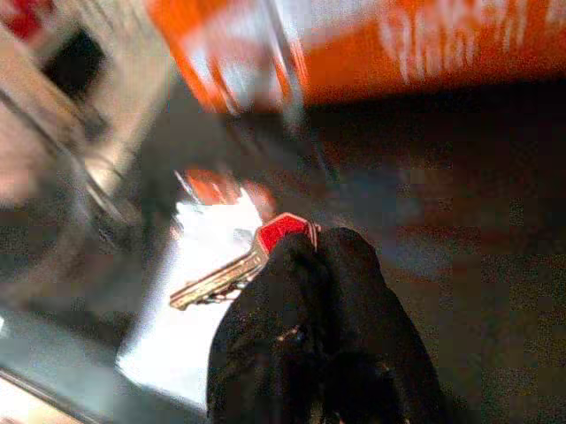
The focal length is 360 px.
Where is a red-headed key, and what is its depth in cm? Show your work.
Pixel: (242, 268)
Opposite edges: (170, 296), (311, 224)
Span in pixels = √((311 - 170)² + (296 - 224)²) = 158 px
Actual span ≈ 5.2 cm
Distance from the camera = focal length × actual span / span in pixels = 360 × 5.2 / 158 = 11.8 cm
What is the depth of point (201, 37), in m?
0.209
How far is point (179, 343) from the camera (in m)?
0.162
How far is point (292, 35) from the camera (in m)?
0.186
